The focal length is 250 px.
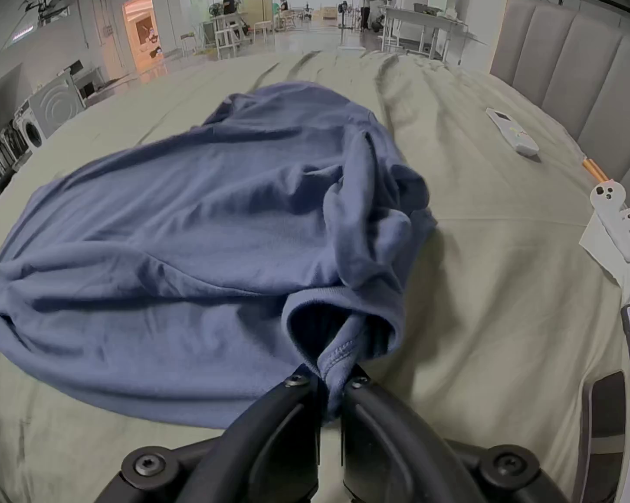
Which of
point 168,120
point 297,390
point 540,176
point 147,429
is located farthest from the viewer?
point 168,120

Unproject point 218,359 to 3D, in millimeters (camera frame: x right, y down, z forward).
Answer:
(-56, 61, 124)

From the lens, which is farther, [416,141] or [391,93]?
[391,93]

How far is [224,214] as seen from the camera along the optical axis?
0.176 metres

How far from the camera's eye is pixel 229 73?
18.97 inches

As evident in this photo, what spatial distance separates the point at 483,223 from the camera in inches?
6.95

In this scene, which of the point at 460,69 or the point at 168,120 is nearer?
the point at 168,120

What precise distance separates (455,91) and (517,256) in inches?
16.44

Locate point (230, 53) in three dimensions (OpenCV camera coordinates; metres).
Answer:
(-1.466, -3.295, 3.105)

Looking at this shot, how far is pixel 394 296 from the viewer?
0.111m

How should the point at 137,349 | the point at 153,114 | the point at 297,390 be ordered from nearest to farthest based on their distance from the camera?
the point at 297,390, the point at 137,349, the point at 153,114

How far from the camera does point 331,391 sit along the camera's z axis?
86 mm

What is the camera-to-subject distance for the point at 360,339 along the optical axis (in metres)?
0.104

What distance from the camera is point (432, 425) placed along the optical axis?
10.0cm

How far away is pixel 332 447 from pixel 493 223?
20.9 cm

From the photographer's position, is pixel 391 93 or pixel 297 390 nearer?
pixel 297 390

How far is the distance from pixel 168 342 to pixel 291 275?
0.090 m

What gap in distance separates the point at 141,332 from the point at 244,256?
0.090 metres

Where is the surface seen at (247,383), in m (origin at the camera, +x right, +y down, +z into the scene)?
(-0.037, 0.070, 0.117)

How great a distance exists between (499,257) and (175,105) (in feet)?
1.788

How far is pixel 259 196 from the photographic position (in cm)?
17.5

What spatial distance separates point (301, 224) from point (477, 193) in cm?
17.1

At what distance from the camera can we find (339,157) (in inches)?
8.69
